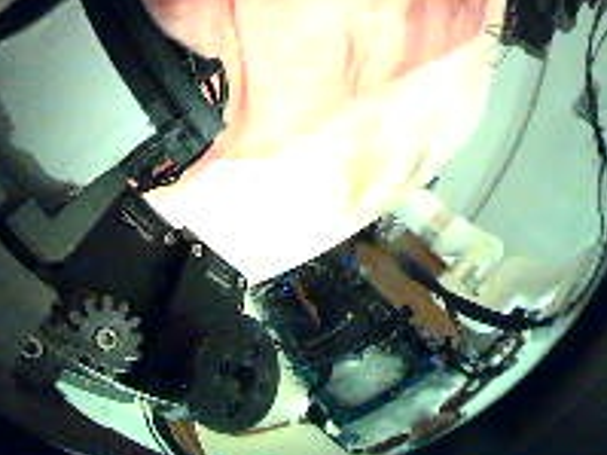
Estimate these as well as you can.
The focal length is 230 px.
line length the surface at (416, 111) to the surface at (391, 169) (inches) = 4.1
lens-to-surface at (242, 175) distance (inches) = 8.7
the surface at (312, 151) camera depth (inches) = 9.6
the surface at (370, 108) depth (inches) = 9.7
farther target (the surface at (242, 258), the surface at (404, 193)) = surface at (404, 193)
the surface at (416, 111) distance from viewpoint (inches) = 12.4
